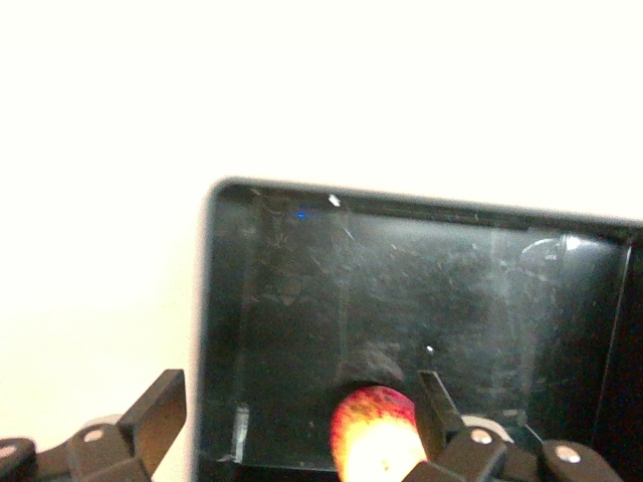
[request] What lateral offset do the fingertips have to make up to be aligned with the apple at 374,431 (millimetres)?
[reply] 42 millimetres right
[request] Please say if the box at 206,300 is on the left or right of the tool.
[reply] left
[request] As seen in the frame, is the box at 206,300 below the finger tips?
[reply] no
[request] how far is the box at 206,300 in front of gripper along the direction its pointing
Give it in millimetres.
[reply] approximately 50 millimetres
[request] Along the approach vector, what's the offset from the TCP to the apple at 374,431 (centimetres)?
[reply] approximately 8.1 centimetres
